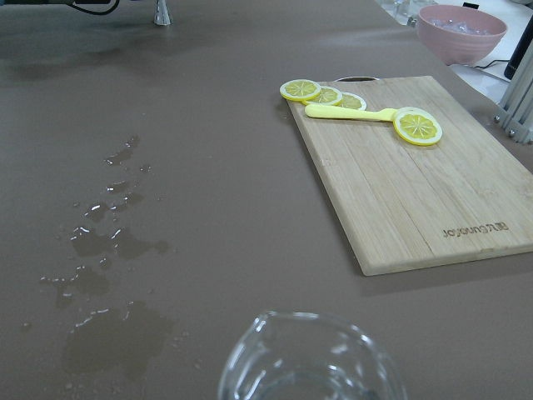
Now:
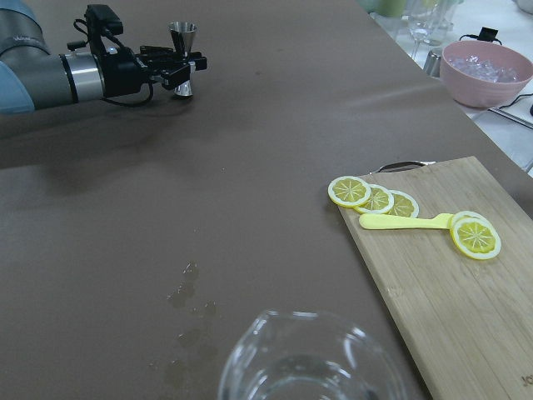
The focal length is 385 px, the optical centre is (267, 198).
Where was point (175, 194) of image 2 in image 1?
[131, 88]
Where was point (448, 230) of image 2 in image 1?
[392, 122]
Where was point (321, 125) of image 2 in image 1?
[287, 50]
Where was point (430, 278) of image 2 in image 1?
[366, 155]
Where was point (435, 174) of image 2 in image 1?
[388, 85]
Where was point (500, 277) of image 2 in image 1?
[437, 159]
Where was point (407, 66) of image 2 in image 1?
[380, 15]
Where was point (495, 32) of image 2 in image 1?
[476, 6]
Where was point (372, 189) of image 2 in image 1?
[323, 89]
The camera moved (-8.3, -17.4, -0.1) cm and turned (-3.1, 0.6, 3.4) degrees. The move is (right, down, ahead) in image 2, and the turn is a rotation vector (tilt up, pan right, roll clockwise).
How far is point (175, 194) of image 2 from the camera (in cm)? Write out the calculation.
Match in image 1: (131, 88)
Lens distortion: small
Without the rotation = (131, 88) rotated by (3.1, -0.6, -3.4) degrees = (117, 73)
Disparity in y = 73 - 194 = -121 px
Pixels from centre = 73 - 198 = -125 px
Depth = (focal length · move down - pixels from centre · move ahead) / disparity = (385 · (-17.4) - (-125) · (-0.1)) / (-121) = (-6699 - 12.5) / (-121) = -6711.5 / (-121) = 55.5 cm
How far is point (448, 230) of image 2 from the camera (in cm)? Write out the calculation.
Match in image 1: (392, 122)
Lens distortion: small
Without the rotation = (392, 122) rotated by (3.1, -0.6, -3.4) degrees = (384, 93)
Disparity in y = 93 - 230 = -137 px
Pixels from centre = 93 - 198 = -105 px
Depth = (focal length · move down - pixels from centre · move ahead) / disparity = (385 · (-17.4) - (-105) · (-0.1)) / (-137) = (-6699 - 10.5) / (-137) = -6709.5 / (-137) = 49.0 cm
